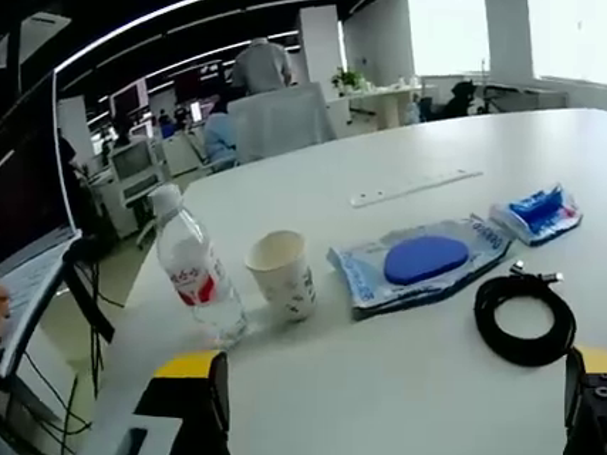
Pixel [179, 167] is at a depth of four hundred two centimetres.
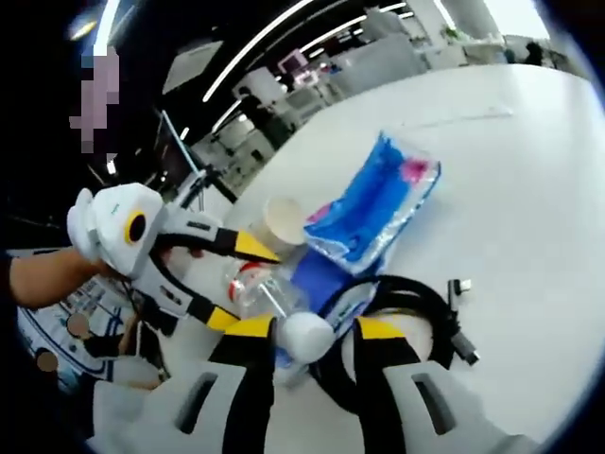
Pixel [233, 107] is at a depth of four hundred fifty-three centimetres.
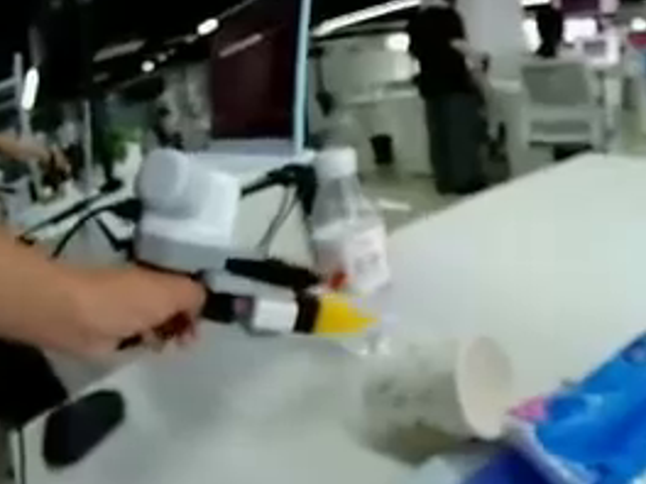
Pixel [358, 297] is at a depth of forty-two centimetres.
